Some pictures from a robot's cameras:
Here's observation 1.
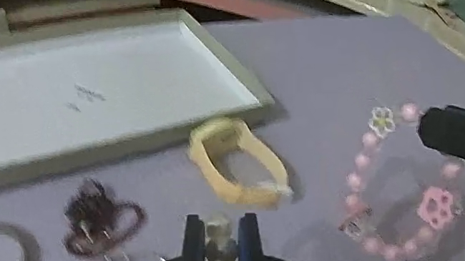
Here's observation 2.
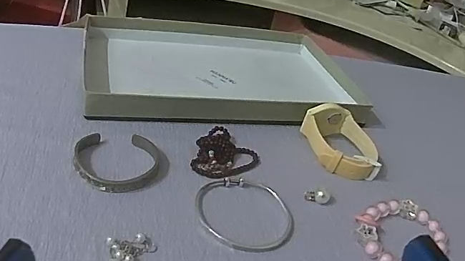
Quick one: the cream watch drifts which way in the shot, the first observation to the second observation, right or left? right
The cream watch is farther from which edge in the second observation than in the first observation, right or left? left
